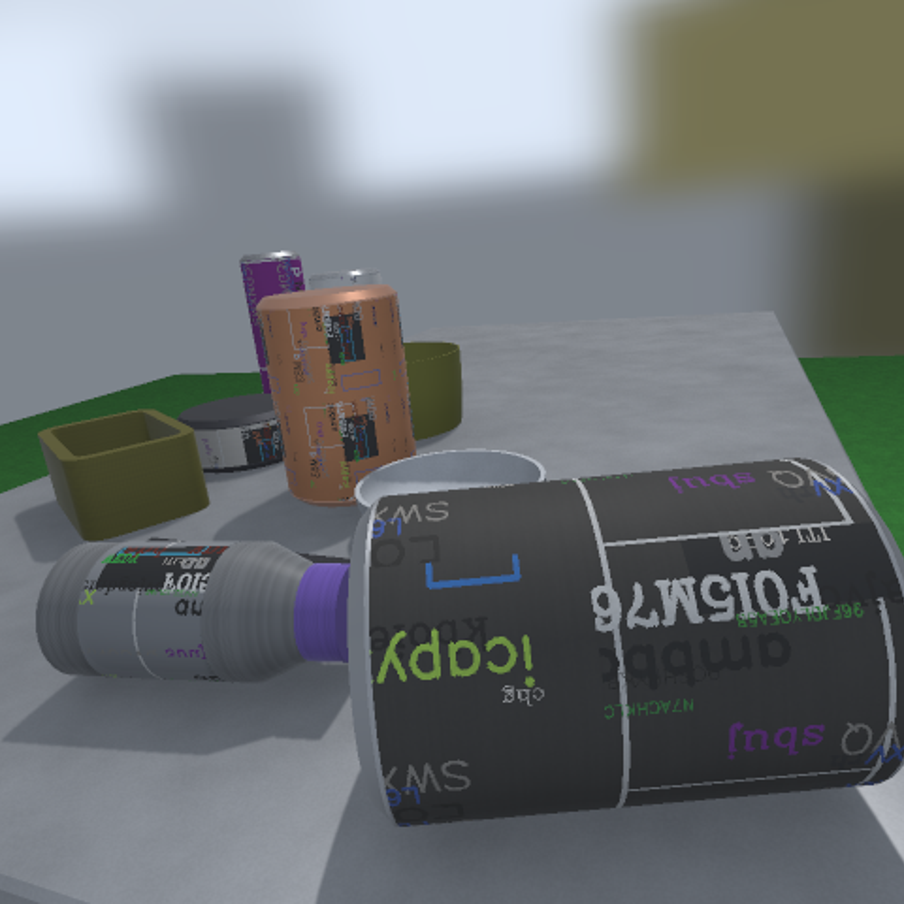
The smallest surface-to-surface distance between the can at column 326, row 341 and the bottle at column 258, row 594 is 11 cm.
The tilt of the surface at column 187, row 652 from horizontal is 86°.
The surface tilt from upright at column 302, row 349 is 0°.
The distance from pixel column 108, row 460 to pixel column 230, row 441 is 9 cm.
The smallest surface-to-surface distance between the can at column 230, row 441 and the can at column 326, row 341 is 4 cm.
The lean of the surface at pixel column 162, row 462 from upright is 0°.
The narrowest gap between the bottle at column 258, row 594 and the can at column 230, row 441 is 19 cm.
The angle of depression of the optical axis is 17°.
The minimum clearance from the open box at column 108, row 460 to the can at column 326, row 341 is 5 cm.
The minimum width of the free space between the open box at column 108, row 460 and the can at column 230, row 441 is 1 cm.
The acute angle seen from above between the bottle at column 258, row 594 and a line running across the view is 12°.
